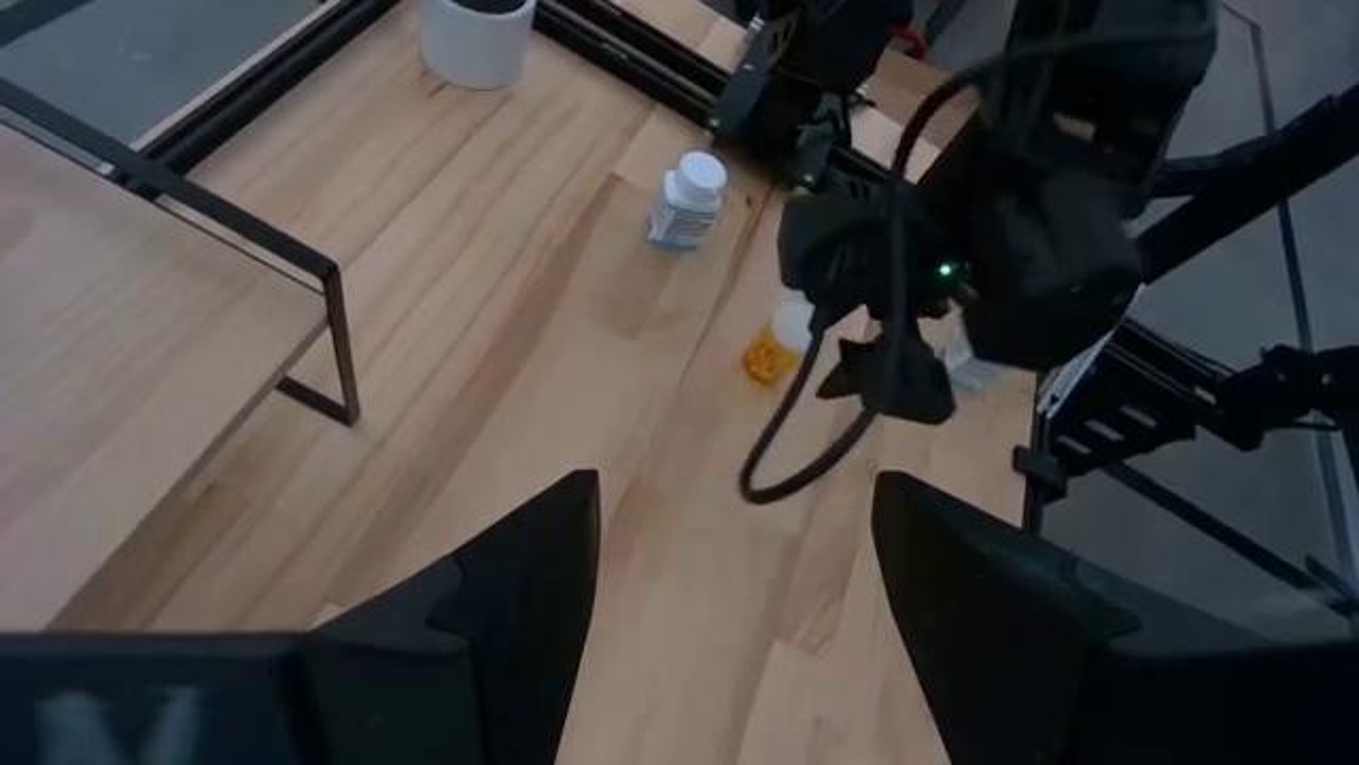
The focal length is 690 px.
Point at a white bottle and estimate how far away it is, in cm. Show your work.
Location: (686, 205)
Edge pixels: (670, 249), (707, 154)
Size in the image = √((707 − 670)² + (249 − 154)²) = 102 px
Actual size ≈ 8.7 cm
Depth = focal length × actual size / size in the image = 690 × 8.7 / 102 = 58.9 cm
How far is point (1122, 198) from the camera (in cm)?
31.3
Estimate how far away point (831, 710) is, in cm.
48.2
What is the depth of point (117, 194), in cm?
31.7
